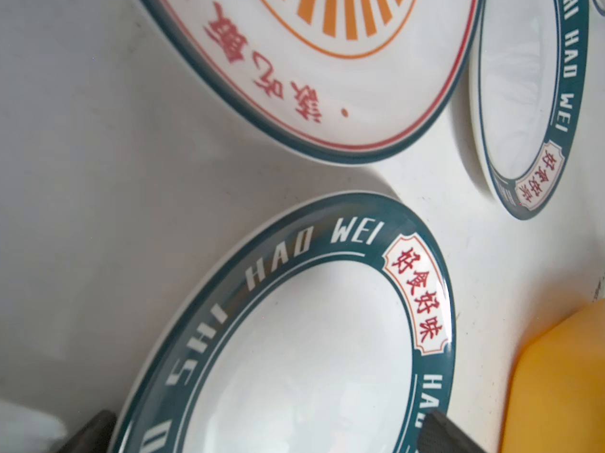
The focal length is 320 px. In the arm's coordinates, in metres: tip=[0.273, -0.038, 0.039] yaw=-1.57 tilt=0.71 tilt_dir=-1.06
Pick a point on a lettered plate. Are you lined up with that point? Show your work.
Lettered plate: pixel (295, 377)
Where the gripper would land if it went straight down: (229, 389)
Gap right in the picture: about 0.029 m
Gap up in the picture: about -0.006 m, after correcting for the viewing angle (in raw pixels, the point is above the landing spot)
Picture right, in the arm's axes = (cos(yaw), sin(yaw)) = (cos(-1.57), sin(-1.57)) = (0.001, -1.000)
Picture up, in the arm's axes = (-sin(yaw), cos(yaw)) = (1.000, 0.001)
Move = gap right * picture right + gap up * picture up = 0.029 * (0.001, -1.000) + (-0.006) * (1.000, 0.001) = (-0.006, -0.029) m
New position = tip + move = (0.273, -0.038) + (-0.006, -0.029) = (0.267, -0.067) m
Distance to move = sqrt((-0.006)^2 + (-0.029)^2) = 0.030 m
Lined up (within 0.02 m)? 0.030 >= 0.02, so no
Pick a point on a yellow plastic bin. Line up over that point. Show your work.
Yellow plastic bin: pixel (589, 373)
Where the gripper would land if it went straight down: (229, 389)
Gap right in the picture: about 0.289 m
Gap up in the picture: about -0.068 m, after correcting for the viewing angle (in raw pixels, the point is above the landing spot)
Picture right, in the arm's axes = (cos(yaw), sin(yaw)) = (cos(-1.57), sin(-1.57)) = (0.001, -1.000)
Picture up, in the arm's axes = (-sin(yaw), cos(yaw)) = (1.000, 0.001)
Move = gap right * picture right + gap up * picture up = 0.289 * (0.001, -1.000) + (-0.068) * (1.000, 0.001) = (-0.068, -0.289) m
New position = tip + move = (0.273, -0.038) + (-0.068, -0.289) = (0.205, -0.327) m
Distance to move = sqrt((-0.068)^2 + (-0.289)^2) = 0.297 m
Lined up before moving (within 0.02 m)? 0.297 >= 0.02, so no
